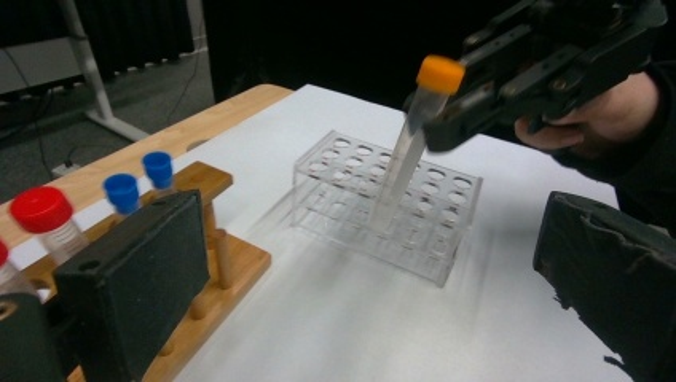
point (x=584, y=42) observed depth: 0.181 metres
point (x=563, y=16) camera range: 0.190 metres
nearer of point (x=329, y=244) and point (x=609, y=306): point (x=609, y=306)
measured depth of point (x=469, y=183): 0.310 metres
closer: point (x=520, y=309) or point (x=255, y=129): point (x=520, y=309)
